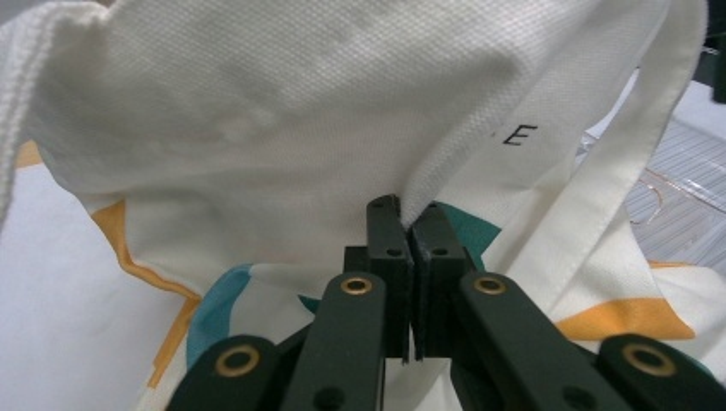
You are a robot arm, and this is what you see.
shallower of the white fabric at pixel (343, 129) and the tote strap at pixel (617, 172): The white fabric
range to pixel (425, 53): 0.085 m
pixel (454, 131) z-depth: 0.095 m
point-to-point distance the white fabric at pixel (343, 129)–pixel (48, 358): 0.241 m
camera range to pixel (129, 233): 0.149 m
range delta pixel (115, 382) minus pixel (84, 100): 0.108 m
Distance (the tote strap at pixel (617, 172), pixel (425, 53)): 0.130 m
pixel (84, 100)–pixel (355, 112) distance: 0.073 m
